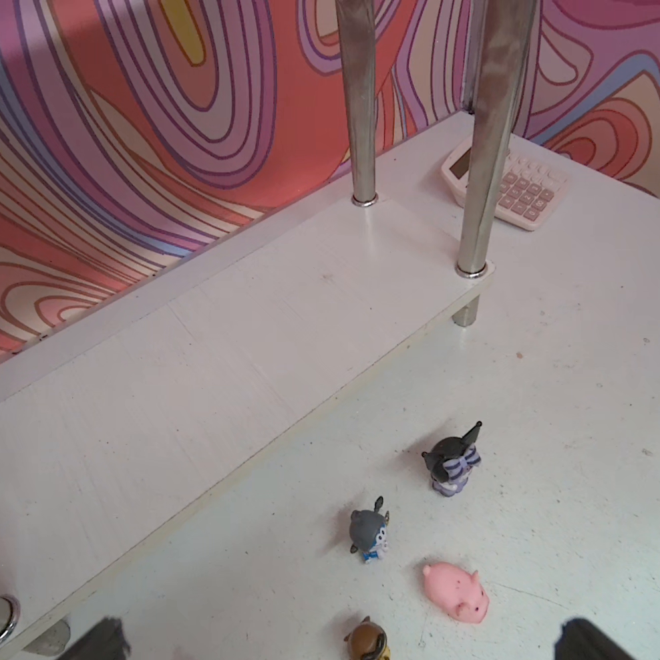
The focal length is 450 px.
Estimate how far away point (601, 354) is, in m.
0.45
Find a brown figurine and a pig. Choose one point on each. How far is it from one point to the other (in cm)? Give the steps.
Brown figurine: at (366, 641), depth ≈ 28.9 cm
Pig: at (455, 591), depth ≈ 31.5 cm
Difference across the image ≈ 6.7 cm
Depth difference = 31.5 - 28.9 = 2.6 cm
Straight-line distance = √(difference across the image² + depth difference²) = √(6.7² + 2.6²) = 7.2 cm
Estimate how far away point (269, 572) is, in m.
0.36
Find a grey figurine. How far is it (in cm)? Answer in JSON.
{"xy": [370, 522], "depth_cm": 33.2}
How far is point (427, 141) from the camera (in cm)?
70.3
